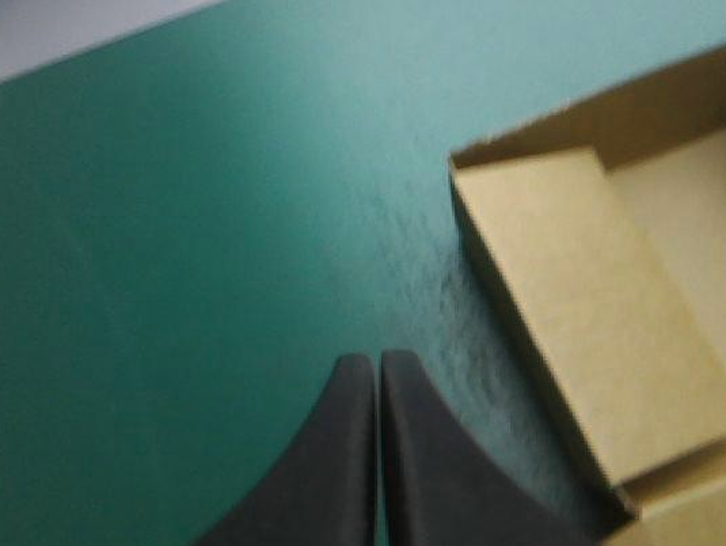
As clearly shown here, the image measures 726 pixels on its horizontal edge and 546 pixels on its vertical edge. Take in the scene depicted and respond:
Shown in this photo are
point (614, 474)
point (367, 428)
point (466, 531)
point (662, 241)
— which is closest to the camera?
point (466, 531)

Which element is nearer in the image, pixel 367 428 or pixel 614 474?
pixel 367 428

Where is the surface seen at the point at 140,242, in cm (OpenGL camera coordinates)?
(-16.8, 2.3, -51.0)

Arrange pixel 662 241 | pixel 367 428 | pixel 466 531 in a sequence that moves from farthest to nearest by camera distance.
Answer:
pixel 662 241
pixel 367 428
pixel 466 531

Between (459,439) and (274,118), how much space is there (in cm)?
46.4

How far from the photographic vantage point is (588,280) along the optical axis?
1.158ft

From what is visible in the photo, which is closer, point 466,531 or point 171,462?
point 466,531

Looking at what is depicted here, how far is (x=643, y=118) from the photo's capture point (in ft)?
1.319

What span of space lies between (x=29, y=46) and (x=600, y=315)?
127.6cm

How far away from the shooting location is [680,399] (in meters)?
0.331

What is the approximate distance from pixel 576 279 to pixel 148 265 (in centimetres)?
31.0

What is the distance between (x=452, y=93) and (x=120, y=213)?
0.891ft

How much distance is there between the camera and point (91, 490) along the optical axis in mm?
458

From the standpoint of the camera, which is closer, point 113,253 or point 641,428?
point 641,428

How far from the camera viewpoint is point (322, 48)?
533mm

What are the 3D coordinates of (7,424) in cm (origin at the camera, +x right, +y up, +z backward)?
(-24.8, -10.5, -48.4)

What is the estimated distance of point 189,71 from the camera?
55.0 centimetres

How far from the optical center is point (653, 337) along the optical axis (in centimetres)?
34.5

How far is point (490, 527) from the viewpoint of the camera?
6.8 cm

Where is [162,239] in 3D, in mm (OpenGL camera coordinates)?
(-151, 25, -507)

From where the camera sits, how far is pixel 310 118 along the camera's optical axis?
0.515 m

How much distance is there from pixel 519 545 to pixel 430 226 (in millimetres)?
412

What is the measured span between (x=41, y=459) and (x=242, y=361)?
0.492ft
